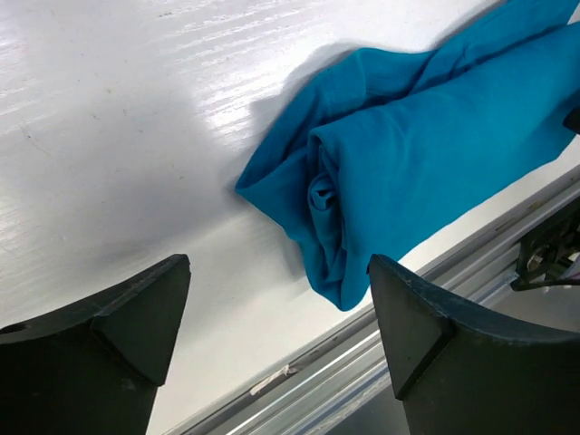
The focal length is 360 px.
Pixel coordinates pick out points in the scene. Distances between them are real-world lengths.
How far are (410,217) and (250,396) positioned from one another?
0.565 feet

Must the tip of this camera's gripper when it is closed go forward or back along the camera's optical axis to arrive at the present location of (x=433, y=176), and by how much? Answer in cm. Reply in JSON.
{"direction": "forward", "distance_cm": 2.3}

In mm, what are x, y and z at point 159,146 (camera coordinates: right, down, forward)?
(-54, -31, 144)

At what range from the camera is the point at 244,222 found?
0.594 ft

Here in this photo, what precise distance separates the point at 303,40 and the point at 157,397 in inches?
5.82

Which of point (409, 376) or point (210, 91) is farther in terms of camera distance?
point (210, 91)

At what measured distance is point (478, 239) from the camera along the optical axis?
31.5cm

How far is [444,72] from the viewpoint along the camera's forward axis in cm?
19.4

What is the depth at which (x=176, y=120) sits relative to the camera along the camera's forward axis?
0.143 m

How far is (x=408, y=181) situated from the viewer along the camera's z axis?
0.164 meters

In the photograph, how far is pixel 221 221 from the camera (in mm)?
174

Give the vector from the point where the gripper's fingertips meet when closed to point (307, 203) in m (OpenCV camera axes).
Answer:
(0.013, -0.025, 0.020)

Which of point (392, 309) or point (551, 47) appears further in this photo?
point (551, 47)

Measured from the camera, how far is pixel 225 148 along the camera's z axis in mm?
159

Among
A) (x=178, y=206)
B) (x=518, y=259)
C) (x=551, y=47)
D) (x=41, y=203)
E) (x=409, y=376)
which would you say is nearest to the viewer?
(x=409, y=376)

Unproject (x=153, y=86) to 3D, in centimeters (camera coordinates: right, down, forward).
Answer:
(-5.3, -5.2, 13.4)

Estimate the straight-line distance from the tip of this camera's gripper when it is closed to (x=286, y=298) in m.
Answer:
0.078

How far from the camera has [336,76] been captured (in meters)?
0.163

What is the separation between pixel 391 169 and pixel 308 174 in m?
0.037

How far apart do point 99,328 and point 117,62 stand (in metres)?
0.095

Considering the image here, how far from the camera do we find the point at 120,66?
12.6 cm

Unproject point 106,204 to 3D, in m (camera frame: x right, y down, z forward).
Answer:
(-0.076, -0.007, 0.144)

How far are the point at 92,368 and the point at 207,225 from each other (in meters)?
0.106

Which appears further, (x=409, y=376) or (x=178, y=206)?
(x=178, y=206)

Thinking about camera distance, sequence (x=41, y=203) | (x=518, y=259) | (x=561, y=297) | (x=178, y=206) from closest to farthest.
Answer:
(x=41, y=203), (x=178, y=206), (x=518, y=259), (x=561, y=297)

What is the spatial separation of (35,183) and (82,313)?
71 mm

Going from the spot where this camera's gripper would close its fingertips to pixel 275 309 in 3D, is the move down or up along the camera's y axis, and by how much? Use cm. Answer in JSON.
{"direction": "down", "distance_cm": 3.8}
